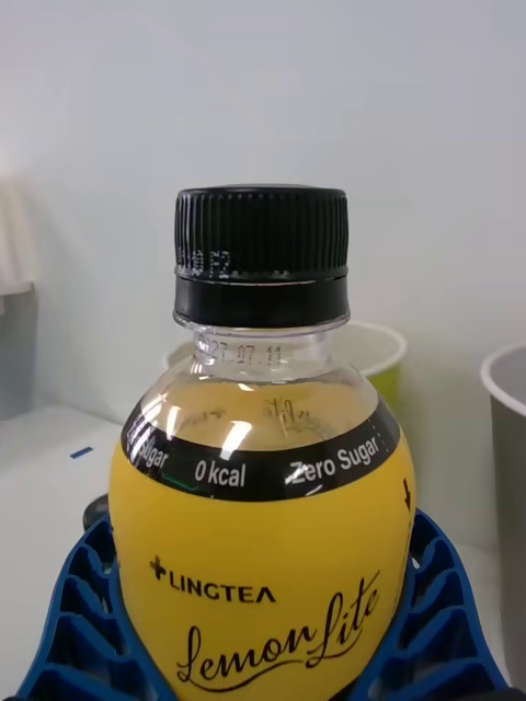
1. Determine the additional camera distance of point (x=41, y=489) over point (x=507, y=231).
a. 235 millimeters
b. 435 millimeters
a. 235 millimeters
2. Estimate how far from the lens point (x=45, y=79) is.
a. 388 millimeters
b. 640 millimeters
b. 640 millimeters
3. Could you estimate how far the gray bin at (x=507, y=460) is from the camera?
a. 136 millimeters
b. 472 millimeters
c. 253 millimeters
c. 253 millimeters
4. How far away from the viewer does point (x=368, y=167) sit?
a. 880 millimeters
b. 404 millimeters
b. 404 millimeters
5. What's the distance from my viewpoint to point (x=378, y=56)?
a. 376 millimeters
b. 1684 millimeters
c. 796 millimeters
a. 376 millimeters
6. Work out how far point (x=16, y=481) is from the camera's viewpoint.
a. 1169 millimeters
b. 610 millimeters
b. 610 millimeters
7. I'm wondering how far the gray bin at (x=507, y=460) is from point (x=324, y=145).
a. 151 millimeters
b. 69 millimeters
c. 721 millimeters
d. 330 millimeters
d. 330 millimeters
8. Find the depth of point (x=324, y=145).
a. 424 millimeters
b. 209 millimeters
a. 424 millimeters
